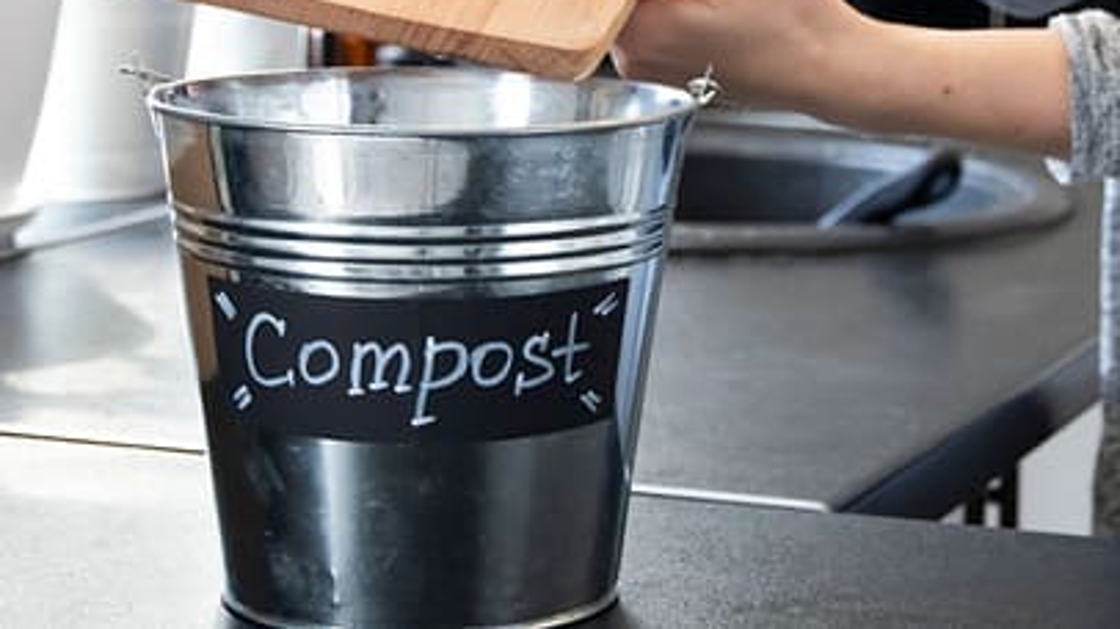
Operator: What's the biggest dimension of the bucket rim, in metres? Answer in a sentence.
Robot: The estimated length of the bucket rim is 0.21 m.
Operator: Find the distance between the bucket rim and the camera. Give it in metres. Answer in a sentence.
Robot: The range from the camera to the bucket rim is 1.47 m.
